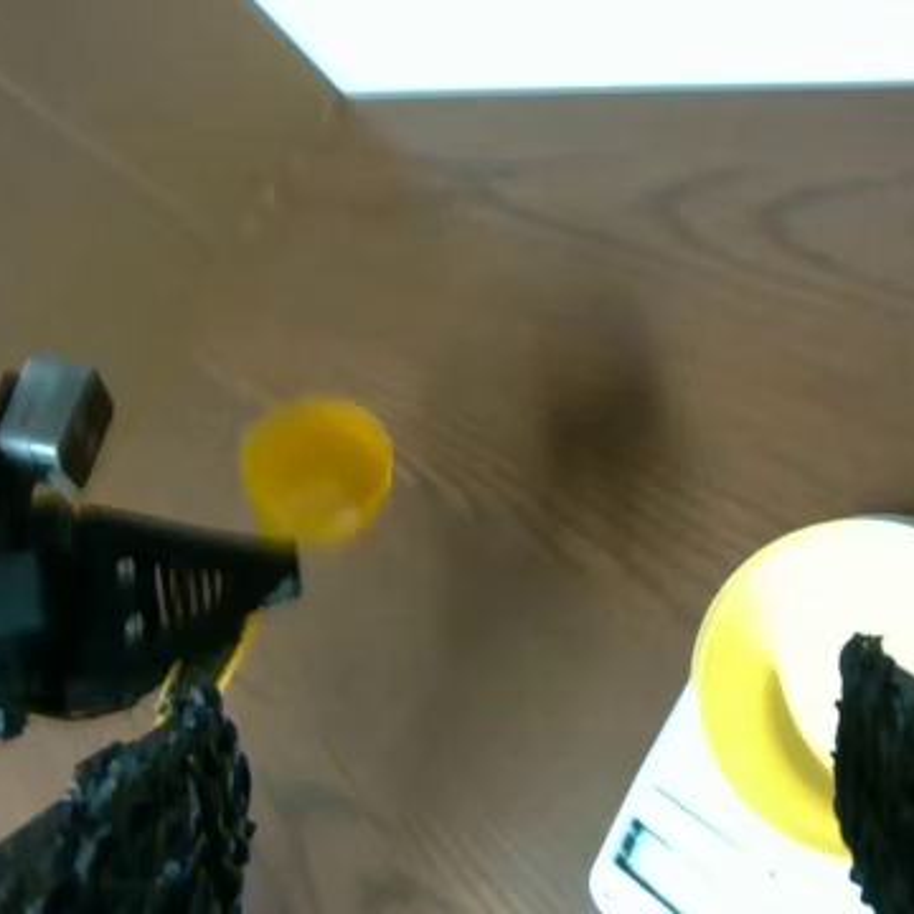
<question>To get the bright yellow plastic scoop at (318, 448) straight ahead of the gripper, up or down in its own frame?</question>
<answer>down</answer>
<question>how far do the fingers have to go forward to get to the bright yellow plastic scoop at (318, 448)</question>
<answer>around 0.263 m</answer>
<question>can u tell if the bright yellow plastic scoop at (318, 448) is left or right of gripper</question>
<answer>left</answer>
